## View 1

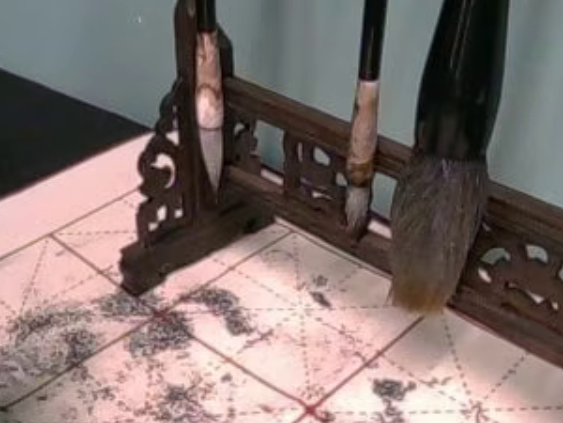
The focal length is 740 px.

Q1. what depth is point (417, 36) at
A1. Roughly 391 millimeters from the viewpoint.

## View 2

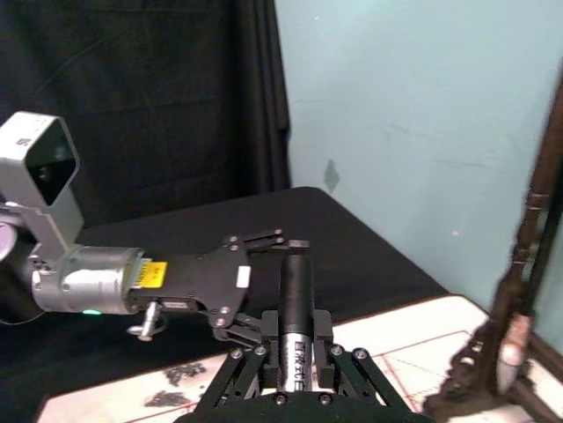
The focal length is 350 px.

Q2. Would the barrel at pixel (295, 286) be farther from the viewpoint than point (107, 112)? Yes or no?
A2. No.

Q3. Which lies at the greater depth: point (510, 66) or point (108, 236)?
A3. Looks like point (108, 236).

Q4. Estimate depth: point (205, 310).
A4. Roughly 288 millimeters.

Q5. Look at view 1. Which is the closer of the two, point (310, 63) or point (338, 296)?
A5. Point (338, 296).

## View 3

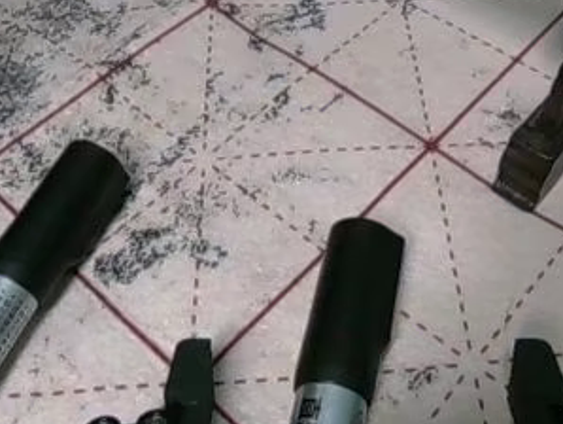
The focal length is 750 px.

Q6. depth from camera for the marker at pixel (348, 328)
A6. It's roughly 178 millimeters from the lens.

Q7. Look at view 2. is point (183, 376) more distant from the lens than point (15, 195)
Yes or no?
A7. Yes.

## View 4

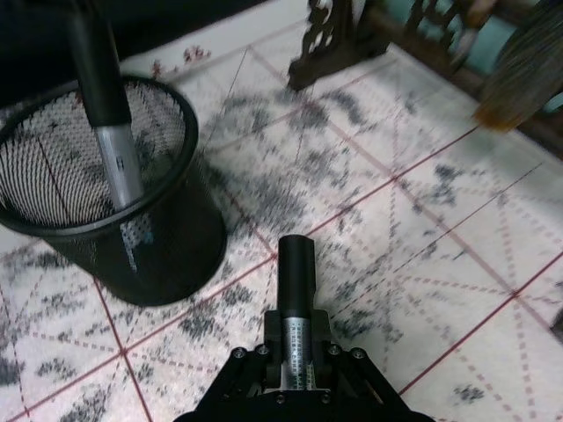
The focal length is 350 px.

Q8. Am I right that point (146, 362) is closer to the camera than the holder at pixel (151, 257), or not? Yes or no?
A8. No.

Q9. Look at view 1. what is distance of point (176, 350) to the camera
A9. Close to 343 millimeters.

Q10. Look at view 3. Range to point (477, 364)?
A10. About 189 millimeters from the camera.

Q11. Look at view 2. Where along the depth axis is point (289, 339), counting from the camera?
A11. The depth is 155 millimeters.

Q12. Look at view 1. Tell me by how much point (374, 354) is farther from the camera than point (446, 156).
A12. 102 millimeters farther.

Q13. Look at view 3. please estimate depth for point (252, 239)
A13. The camera is 214 millimeters from point (252, 239).

